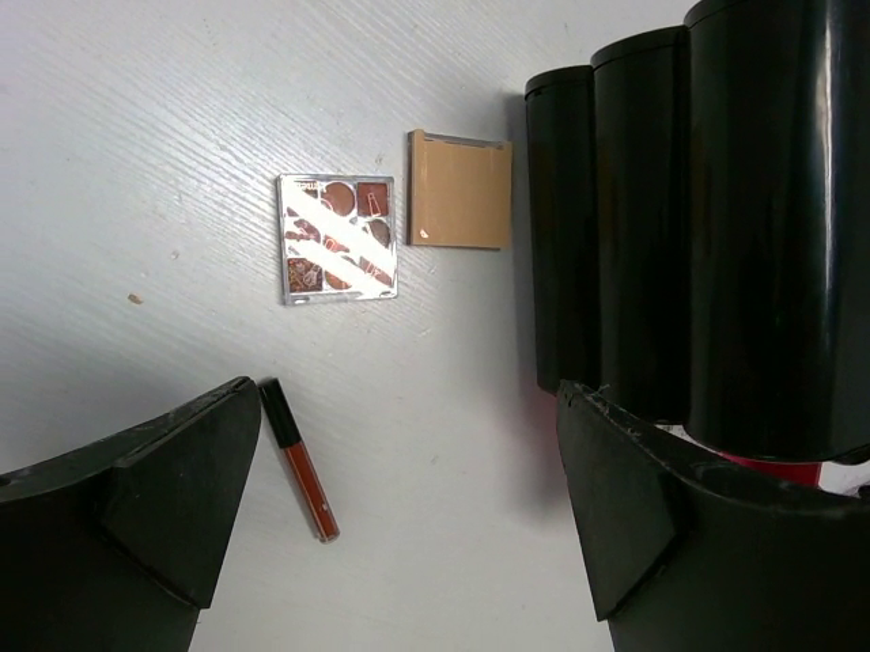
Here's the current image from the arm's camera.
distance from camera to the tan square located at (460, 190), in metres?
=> 0.327
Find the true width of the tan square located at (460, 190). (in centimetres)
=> 6.9
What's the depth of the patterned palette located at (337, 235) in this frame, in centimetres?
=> 30.3
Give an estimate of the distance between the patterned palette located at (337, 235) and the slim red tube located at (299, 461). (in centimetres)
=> 13.0
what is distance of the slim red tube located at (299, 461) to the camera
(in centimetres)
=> 30.2
